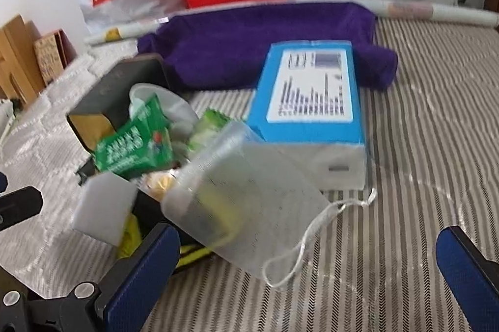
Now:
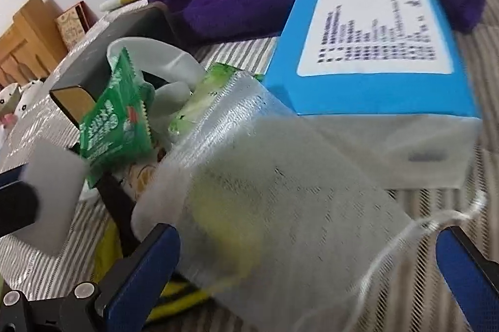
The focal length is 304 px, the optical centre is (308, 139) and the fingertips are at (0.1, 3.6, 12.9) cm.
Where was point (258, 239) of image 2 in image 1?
[242, 215]
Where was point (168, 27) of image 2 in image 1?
[163, 76]
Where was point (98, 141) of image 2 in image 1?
[120, 156]
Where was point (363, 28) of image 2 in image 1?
[304, 93]
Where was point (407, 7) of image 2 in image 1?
[333, 79]
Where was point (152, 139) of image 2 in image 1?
[172, 156]
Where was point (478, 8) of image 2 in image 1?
[392, 73]
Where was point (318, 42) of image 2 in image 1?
[279, 101]
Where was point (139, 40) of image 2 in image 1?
[154, 87]
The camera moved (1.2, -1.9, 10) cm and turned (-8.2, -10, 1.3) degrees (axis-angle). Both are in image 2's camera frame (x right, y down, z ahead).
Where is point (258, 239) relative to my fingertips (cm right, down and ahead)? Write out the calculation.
Same point in image 1: (242, 215)
Lens distortion: small
Corrected for the turn = (242, 215) rotated by (8.2, 10, -1.3) degrees = (298, 170)
Shift in y = 170 - 239 = -69 px
Pixels from centre = 170 - 139 = 31 px
Depth = (focal length · move down - pixels from centre · move ahead) / shift = (304 · (-1.9) - 31 · 10) / (-69) = (-577.6 - 310) / (-69) = -887.6 / (-69) = 12.9 cm
Right of the camera ≈ -2.2 cm
Down from the camera ≈ 4.5 cm
From the fingertips = (right, down, depth) - fingertips = (-2.2, 4.5, 12.9) - (0.1, 3.6, 12.9) = (-2.3, 0.9, 0.0) cm
If I closed now, would that point be between the fingertips? maybe
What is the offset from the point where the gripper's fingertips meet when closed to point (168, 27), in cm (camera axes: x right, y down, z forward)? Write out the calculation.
Same point in image 1: (163, 76)
Lens distortion: significant, but it mostly cancels in the depth
Corrected for the turn = (163, 76) rotated by (8.2, 10, -1.3) degrees = (218, 37)
Shift in x = 218 - 168 = 50 px
Pixels from centre = 218 - 308 = -90 px
Depth = (focal length · move right - pixels from centre · move ahead) / shift = (304 · 1.2 - (-90) · 10) / 50 = (364.8 - (-900)) / 50 = 1264.8 / 50 = 25.3 cm
Right of the camera ≈ -13.3 cm
Down from the camera ≈ -10.6 cm
From the fingertips = (right, down, depth) - fingertips = (-13.3, -10.6, 25.3) - (0.1, 3.6, 12.9) = (-13.4, -14.2, 12.4) cm
If I closed now, would that point be between the fingertips? no
